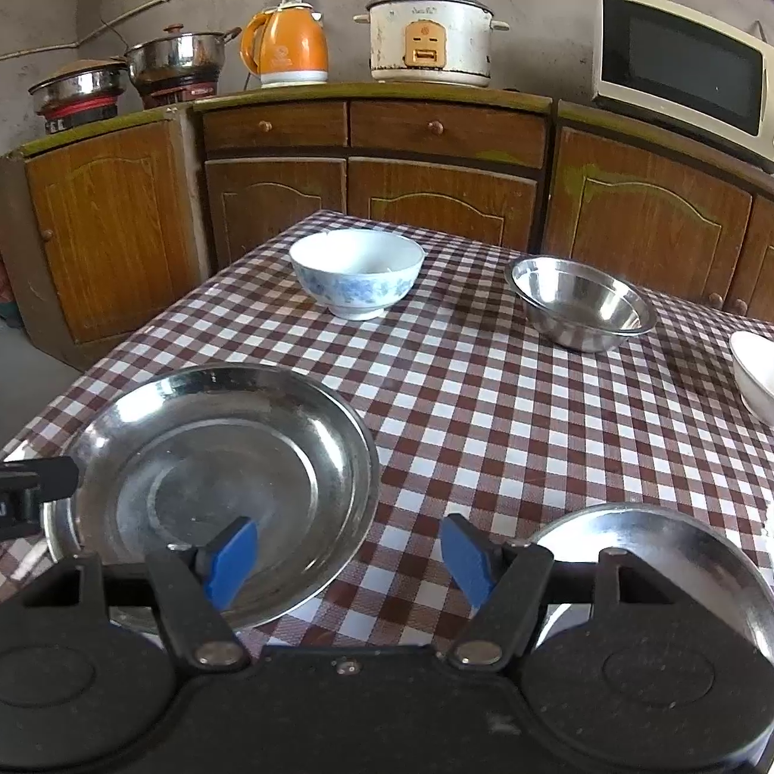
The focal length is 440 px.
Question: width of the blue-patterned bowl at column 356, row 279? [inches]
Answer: 4.4 in

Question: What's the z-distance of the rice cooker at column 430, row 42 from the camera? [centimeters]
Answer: 62.1 cm

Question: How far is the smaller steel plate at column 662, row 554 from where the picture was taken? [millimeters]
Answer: 214 mm

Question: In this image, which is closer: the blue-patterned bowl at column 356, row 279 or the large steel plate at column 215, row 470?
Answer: the large steel plate

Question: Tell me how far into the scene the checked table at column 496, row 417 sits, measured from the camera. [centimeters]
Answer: 32.5 cm

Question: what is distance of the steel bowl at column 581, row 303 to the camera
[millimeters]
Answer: 432 mm

